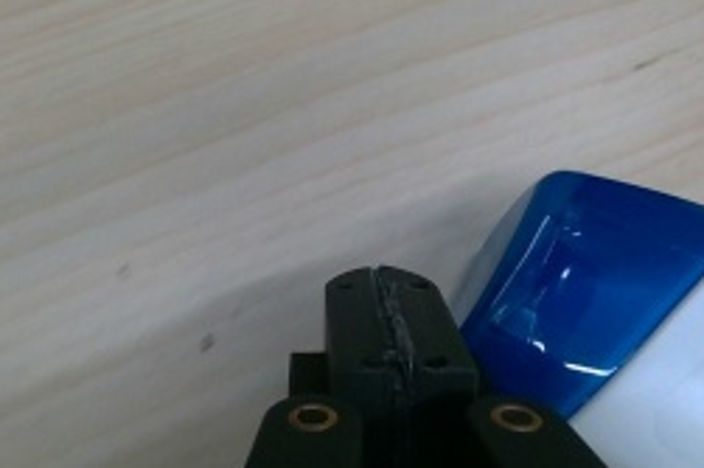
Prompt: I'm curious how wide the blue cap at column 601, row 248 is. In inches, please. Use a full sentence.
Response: From the image, the width of the blue cap at column 601, row 248 is estimated at 1.1 in.

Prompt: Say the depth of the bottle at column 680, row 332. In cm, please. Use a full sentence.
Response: In this image, the depth of the bottle at column 680, row 332 is roughly 9.5 cm.

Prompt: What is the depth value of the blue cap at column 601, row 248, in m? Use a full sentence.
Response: The distance from the camera to the blue cap at column 601, row 248 is 0.101 m.

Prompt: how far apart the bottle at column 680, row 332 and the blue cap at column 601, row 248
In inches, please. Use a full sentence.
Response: The distance separating the bottle at column 680, row 332 and the blue cap at column 601, row 248 is roughly 0.7 in.

